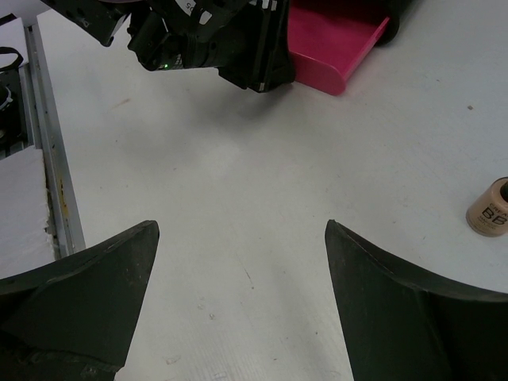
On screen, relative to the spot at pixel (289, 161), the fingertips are lower.
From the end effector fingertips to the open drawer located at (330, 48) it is 391 millimeters.
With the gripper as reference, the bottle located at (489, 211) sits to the right.
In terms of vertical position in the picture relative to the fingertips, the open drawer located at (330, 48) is further up.
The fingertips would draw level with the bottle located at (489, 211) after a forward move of 78 millimeters.
